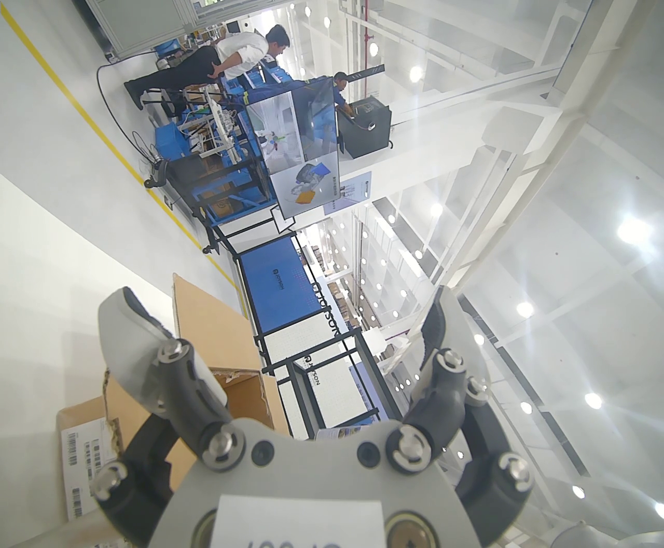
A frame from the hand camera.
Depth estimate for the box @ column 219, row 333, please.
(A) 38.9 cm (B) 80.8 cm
A
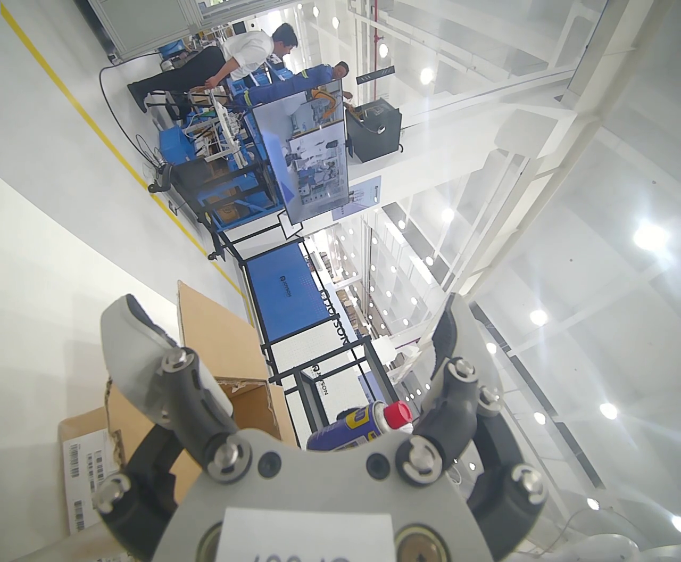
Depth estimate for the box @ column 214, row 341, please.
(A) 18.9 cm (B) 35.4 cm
B
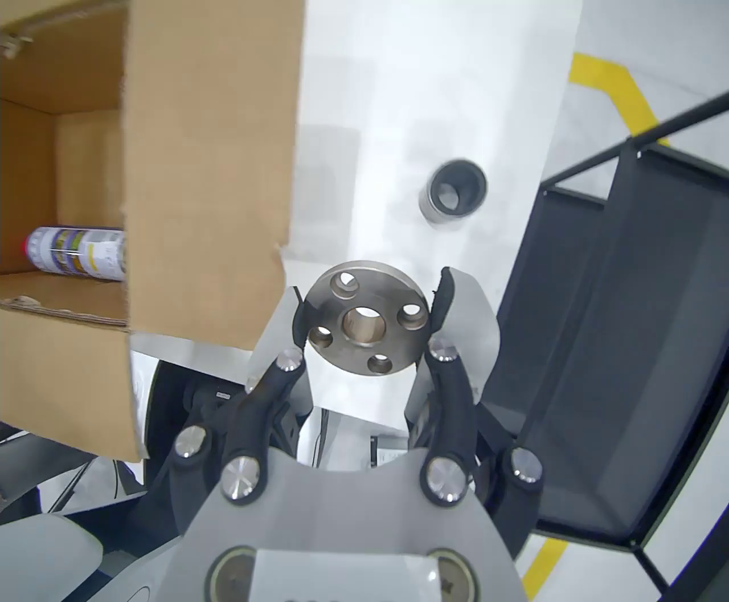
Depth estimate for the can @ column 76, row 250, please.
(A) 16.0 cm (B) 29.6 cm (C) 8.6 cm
B
